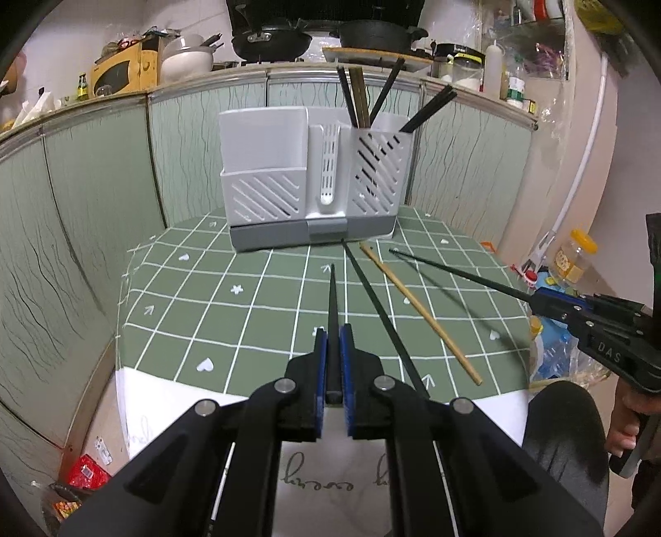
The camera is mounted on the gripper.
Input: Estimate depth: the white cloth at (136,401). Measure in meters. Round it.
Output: 0.15 m.
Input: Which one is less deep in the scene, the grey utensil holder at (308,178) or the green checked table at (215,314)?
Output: The green checked table.
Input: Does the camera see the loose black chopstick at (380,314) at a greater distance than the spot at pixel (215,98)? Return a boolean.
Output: False
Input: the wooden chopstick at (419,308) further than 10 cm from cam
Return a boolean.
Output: True
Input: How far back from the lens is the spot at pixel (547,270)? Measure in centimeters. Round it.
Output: 69 cm.
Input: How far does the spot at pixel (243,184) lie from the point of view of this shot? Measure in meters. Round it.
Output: 0.28 m.
